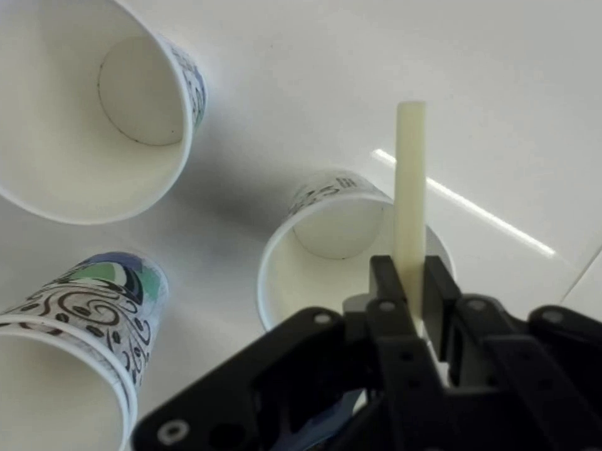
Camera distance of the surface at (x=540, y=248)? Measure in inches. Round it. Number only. 12
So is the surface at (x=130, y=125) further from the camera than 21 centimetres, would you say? Yep
